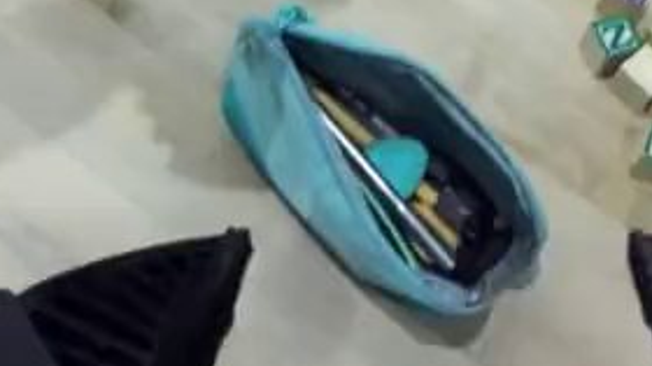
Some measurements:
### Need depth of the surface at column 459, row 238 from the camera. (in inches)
About 20.6in from the camera.

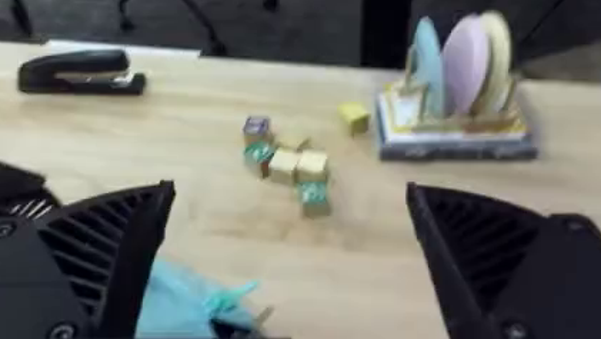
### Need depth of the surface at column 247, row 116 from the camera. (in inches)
About 27.9in from the camera.

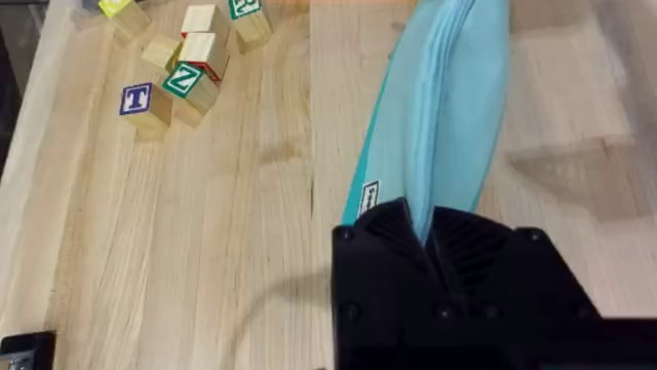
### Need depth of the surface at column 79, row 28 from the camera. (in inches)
About 16.4in from the camera.

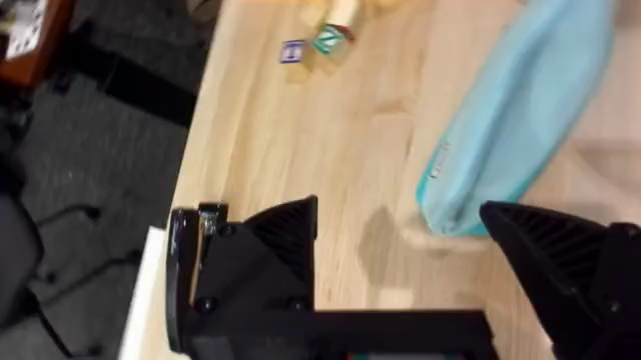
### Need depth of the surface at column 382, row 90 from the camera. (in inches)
About 15.7in from the camera.

